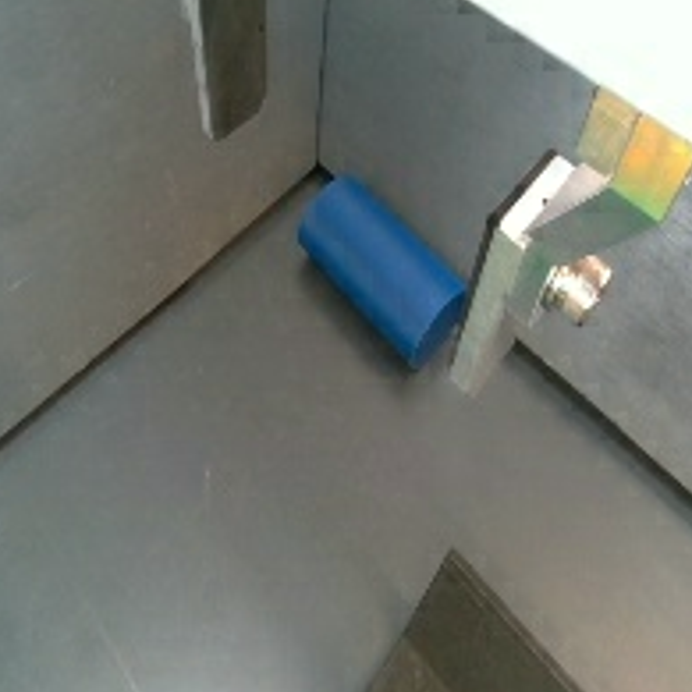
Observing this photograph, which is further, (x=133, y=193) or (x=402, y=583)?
(x=133, y=193)

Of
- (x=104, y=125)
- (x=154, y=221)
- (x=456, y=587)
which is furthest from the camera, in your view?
(x=154, y=221)

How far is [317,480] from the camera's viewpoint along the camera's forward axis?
30.5 cm

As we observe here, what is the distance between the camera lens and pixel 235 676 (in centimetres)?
25.9

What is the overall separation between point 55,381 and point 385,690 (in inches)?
8.60

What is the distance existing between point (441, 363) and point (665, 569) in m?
0.139

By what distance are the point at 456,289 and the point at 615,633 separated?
15.3cm

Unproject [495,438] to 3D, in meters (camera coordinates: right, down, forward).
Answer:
(0.084, 0.039, 0.324)

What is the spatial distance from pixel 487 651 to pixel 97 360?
0.808 feet

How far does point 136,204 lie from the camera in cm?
32.9

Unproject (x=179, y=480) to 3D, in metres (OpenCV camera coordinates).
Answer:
(-0.092, 0.055, 0.299)

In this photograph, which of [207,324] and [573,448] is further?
[207,324]

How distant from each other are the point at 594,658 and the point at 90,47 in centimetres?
36.1

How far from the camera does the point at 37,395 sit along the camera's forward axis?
0.304 m

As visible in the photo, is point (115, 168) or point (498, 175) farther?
point (498, 175)

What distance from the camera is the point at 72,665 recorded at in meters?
0.255

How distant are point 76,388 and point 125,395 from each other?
3.0 cm

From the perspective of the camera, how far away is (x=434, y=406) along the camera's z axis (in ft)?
1.086

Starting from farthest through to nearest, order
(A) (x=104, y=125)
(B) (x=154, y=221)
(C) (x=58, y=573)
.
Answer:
(B) (x=154, y=221), (A) (x=104, y=125), (C) (x=58, y=573)

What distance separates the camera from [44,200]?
299 millimetres

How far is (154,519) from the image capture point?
0.947 ft

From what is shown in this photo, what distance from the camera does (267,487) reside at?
0.989 ft

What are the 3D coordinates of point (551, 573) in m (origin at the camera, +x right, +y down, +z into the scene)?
(0.104, 0.087, 0.292)
